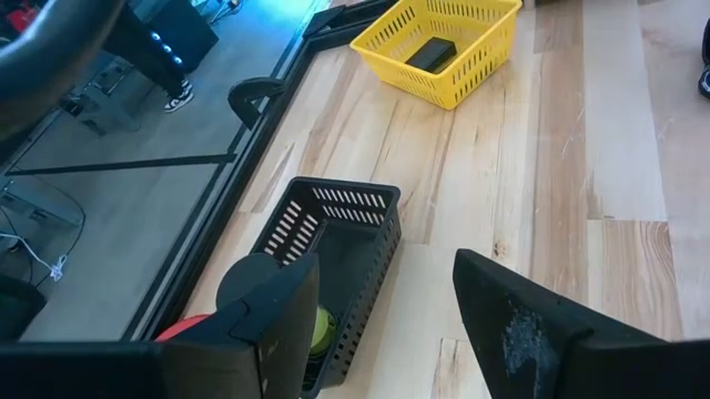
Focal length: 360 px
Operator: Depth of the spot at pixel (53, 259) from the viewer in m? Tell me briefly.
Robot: Seen from the camera, the spot at pixel (53, 259) lies at a depth of 2.435m.
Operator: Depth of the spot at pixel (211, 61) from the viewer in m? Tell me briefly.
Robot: Seen from the camera, the spot at pixel (211, 61) lies at a depth of 3.241m.
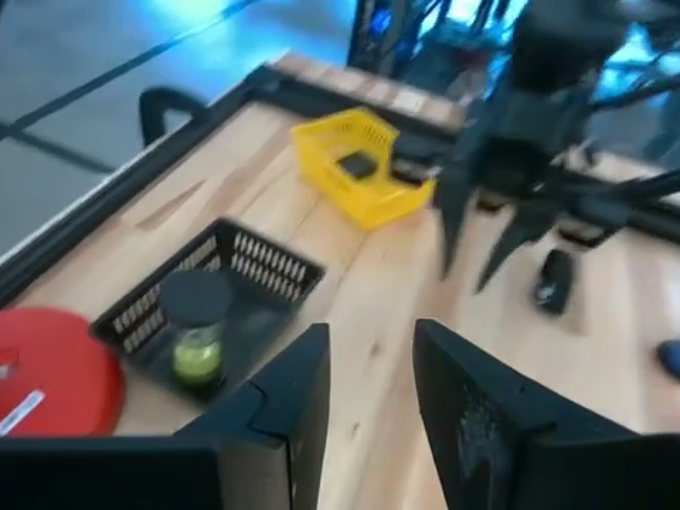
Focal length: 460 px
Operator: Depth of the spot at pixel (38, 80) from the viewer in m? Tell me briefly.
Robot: Seen from the camera, the spot at pixel (38, 80) lies at a depth of 2.217m.
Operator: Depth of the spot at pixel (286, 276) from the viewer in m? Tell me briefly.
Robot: Seen from the camera, the spot at pixel (286, 276) lies at a depth of 0.412m.
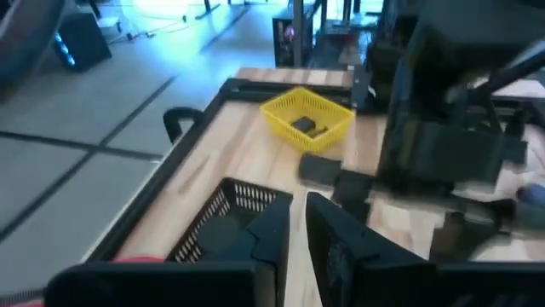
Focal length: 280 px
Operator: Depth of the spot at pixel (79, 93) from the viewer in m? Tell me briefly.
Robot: Seen from the camera, the spot at pixel (79, 93) lies at a depth of 2.728m.
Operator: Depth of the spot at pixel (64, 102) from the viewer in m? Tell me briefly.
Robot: Seen from the camera, the spot at pixel (64, 102) lies at a depth of 2.601m.
